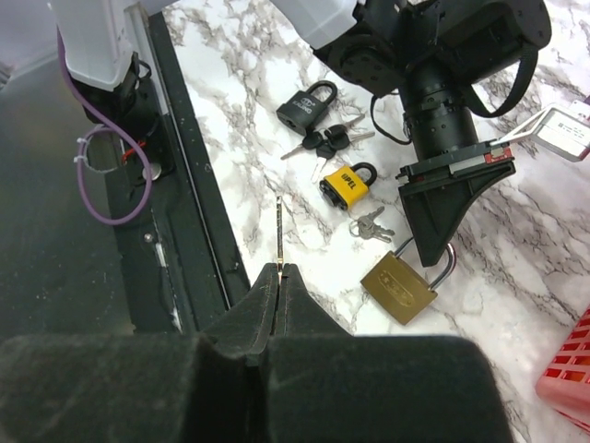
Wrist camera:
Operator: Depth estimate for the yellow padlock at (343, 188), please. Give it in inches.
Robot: 17.1
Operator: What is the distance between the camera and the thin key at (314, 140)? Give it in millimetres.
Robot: 488
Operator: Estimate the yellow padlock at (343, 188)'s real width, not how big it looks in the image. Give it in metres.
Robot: 0.045
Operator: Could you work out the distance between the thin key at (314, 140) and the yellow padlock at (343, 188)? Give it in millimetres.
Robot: 93
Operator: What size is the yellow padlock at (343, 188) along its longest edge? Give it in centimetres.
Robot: 7.4
